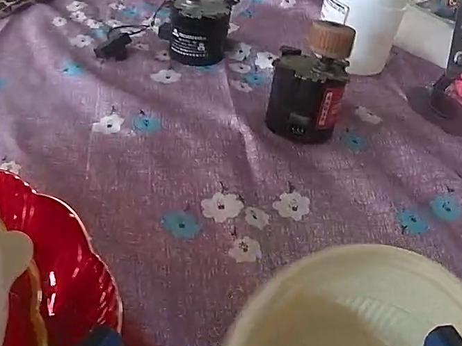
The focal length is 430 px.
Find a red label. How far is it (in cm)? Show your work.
Location: (330, 105)
Opposite edges: (324, 129), (335, 85)
Apparent size = √((335 − 324)² + (129 − 85)²) = 45 px
Actual size ≈ 3.5 cm
Depth = focal length × actual size / apparent size = 430 × 3.5 / 45 = 33.4 cm
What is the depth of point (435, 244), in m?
0.295
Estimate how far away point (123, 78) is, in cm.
35.3
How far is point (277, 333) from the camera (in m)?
0.175
